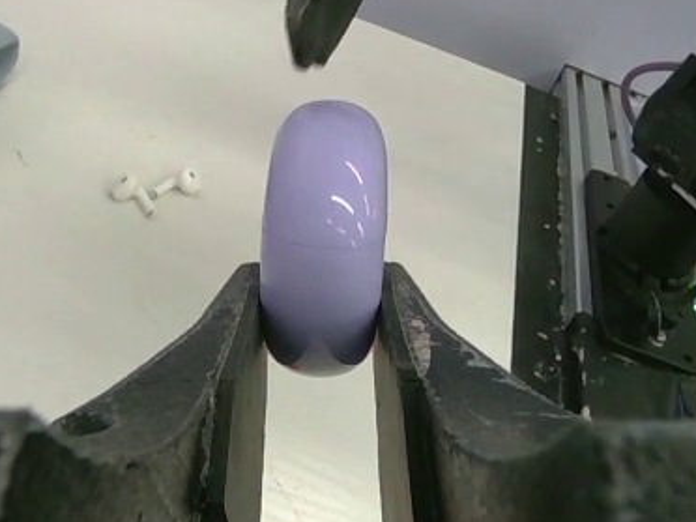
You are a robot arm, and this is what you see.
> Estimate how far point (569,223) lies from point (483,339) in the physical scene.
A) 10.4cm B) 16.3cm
B
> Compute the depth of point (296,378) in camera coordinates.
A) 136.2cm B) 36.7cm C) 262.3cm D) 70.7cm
B
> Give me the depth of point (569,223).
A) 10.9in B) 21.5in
B
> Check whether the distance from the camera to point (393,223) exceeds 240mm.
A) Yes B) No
A
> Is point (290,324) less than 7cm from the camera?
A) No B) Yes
A
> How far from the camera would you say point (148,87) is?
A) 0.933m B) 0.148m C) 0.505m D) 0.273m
C
